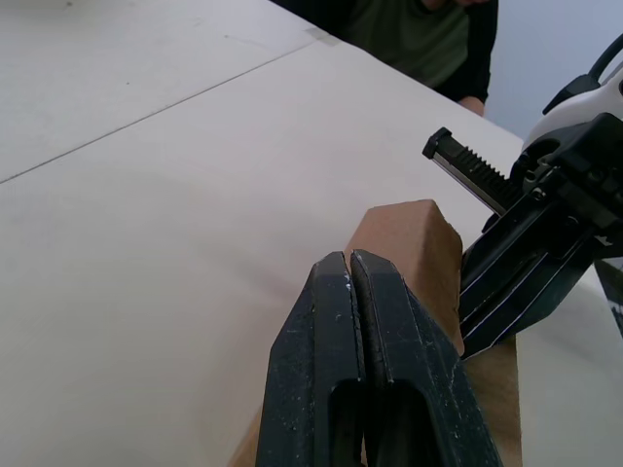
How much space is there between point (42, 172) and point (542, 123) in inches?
10.06

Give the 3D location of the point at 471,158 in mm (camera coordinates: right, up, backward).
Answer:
(71, 33, -169)

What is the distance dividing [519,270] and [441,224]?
0.029 metres

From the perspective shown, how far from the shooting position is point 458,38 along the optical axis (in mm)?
929

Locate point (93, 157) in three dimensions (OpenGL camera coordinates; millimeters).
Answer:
(-133, 46, -233)

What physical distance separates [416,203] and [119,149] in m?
0.200

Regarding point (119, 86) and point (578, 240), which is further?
point (119, 86)

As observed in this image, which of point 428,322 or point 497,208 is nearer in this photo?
point 428,322

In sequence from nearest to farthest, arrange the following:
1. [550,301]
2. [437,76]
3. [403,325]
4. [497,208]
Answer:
[403,325] < [550,301] < [497,208] < [437,76]

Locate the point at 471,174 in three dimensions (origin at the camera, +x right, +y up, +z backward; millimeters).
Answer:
(71, 26, -169)

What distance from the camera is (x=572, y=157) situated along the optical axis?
12.9 centimetres

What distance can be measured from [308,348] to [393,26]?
1014 mm

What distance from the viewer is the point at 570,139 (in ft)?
0.444

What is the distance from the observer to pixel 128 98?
297 mm

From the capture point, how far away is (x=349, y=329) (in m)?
0.064

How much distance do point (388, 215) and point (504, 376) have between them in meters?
0.062

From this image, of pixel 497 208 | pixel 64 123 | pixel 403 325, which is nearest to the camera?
pixel 403 325

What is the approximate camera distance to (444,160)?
0.173 m

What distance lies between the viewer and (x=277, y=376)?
0.199 feet

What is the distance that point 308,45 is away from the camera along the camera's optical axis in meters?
0.562

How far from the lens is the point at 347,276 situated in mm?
77

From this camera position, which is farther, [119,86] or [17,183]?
[119,86]

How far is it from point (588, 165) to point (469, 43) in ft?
3.166
